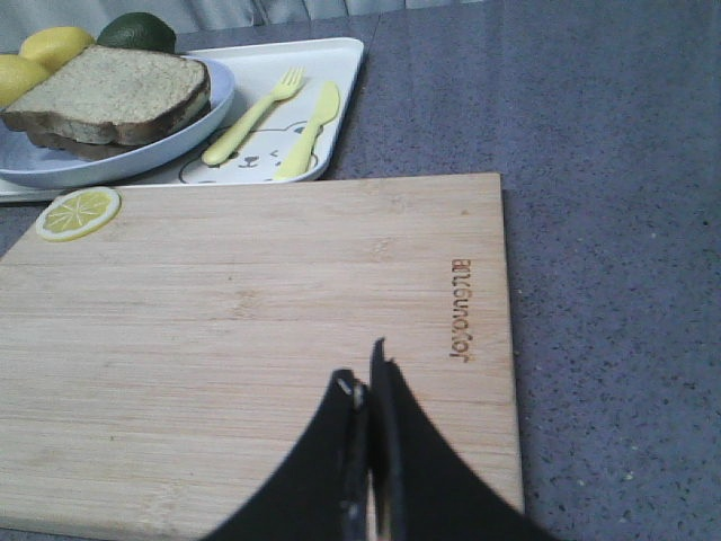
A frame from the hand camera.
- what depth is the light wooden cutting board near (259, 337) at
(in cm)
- 28.8 cm
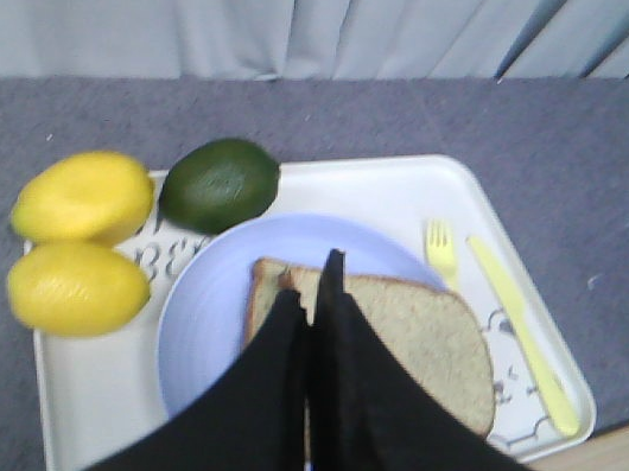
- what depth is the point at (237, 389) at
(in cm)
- 8.2 cm
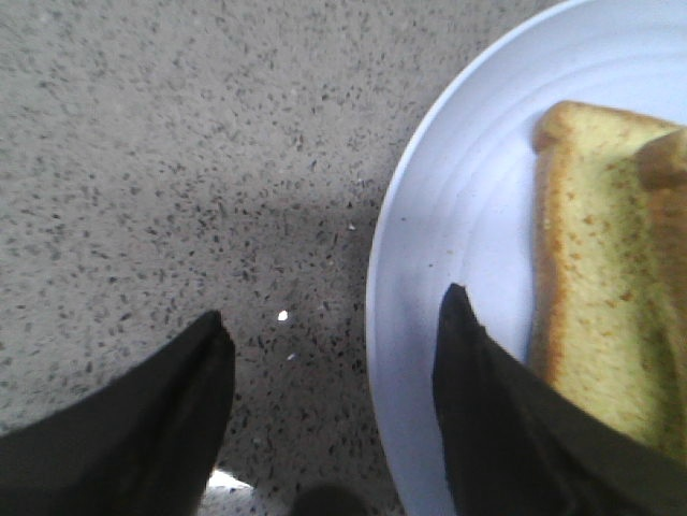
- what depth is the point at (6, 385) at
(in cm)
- 16.9 cm
